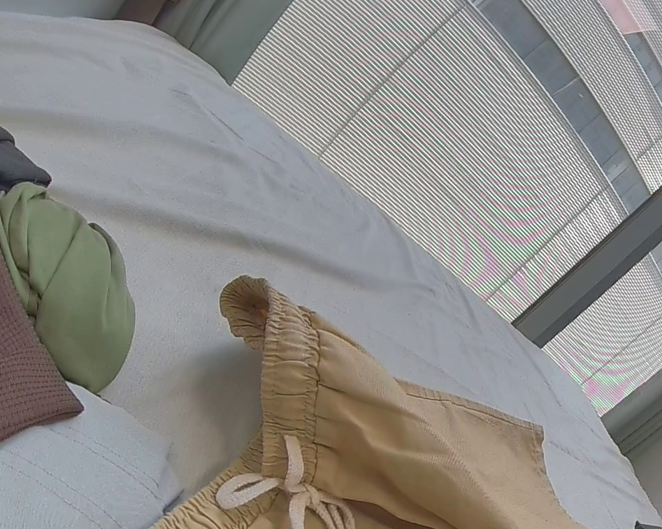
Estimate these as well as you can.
Query: Which lies at the greater depth: the spot at pixel 535,339 or the spot at pixel 240,379?
A: the spot at pixel 240,379
B: the spot at pixel 535,339
Result: B: the spot at pixel 535,339
Query: How much more depth does the spot at pixel 190,122 have than the spot at pixel 397,340?
A: 6.6 inches
B: 4.7 inches
Result: B: 4.7 inches
Query: How far back from the lens is the spot at pixel 440,491?
A: 6.5 inches
B: 13.5 inches
Result: A: 6.5 inches
Query: does the spot at pixel 424,360 sit closer to the lens than the spot at pixel 372,437 does
A: No
B: Yes
Result: A: No
